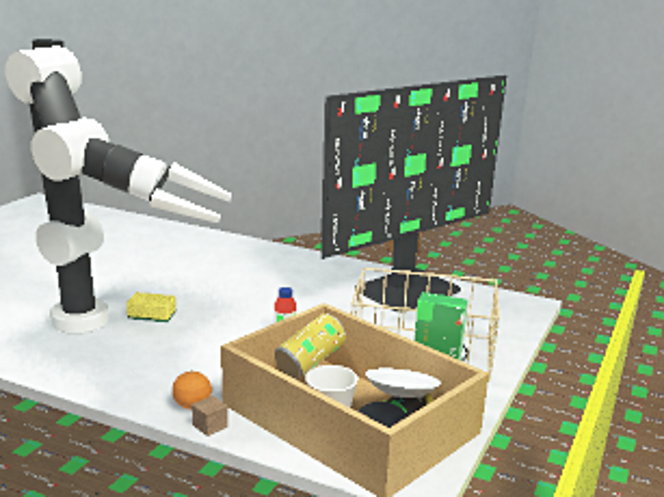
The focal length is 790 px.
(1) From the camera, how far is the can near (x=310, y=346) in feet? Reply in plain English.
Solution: Roughly 4.4 ft from the viewpoint.
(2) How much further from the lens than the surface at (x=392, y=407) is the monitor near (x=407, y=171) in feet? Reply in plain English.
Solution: 1.6 ft behind.
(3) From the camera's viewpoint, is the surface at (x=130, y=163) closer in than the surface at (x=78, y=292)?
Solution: Yep.
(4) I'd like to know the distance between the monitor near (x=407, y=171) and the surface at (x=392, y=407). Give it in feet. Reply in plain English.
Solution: Straight line: 2.2 ft.
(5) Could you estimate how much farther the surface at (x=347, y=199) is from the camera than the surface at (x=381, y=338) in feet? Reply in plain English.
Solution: Just about 0.8 ft.
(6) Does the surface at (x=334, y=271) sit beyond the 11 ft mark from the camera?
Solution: Nope.
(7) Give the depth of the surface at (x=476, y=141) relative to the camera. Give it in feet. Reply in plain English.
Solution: 6.2 ft, roughly.
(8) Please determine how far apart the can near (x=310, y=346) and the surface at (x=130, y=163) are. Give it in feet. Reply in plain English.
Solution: It comes to 1.4 ft.
